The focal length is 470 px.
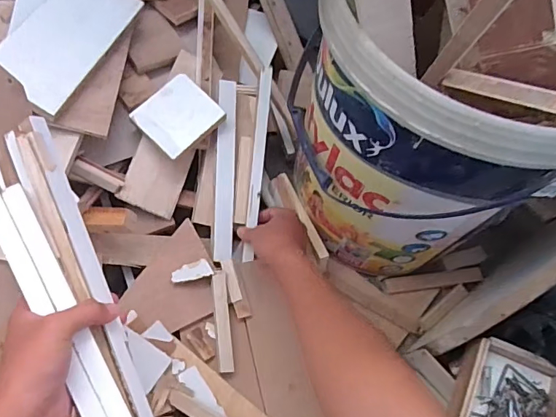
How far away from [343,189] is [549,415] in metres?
0.32

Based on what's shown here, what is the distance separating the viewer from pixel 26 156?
37.0 cm

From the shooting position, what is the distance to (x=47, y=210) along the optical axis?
37.3 centimetres

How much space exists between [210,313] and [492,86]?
39.8 cm

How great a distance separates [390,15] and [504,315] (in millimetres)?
320

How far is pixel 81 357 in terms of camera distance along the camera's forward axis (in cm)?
34.6

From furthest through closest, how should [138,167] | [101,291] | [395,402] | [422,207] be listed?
[138,167]
[422,207]
[101,291]
[395,402]

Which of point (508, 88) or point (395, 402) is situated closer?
point (395, 402)

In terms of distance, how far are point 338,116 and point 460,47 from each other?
0.458ft

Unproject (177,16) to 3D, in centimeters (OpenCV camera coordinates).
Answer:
(-15.1, -28.7, 68.7)

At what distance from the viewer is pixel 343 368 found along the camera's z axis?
376 mm

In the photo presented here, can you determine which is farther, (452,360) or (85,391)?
(452,360)

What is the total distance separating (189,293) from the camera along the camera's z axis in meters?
0.59

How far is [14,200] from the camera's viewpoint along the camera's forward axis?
1.164ft

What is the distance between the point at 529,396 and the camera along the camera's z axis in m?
0.55

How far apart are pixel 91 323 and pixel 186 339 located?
0.800ft

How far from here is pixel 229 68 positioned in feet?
2.40

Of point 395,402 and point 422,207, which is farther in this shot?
point 422,207

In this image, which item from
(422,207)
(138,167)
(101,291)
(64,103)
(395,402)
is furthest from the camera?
(138,167)

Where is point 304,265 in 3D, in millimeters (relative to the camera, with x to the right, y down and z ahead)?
(26, 59, 491)

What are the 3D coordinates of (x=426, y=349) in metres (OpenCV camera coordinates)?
(0.175, 0.169, 0.585)

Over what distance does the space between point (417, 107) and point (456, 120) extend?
0.03 metres

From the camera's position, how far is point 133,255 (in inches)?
23.41
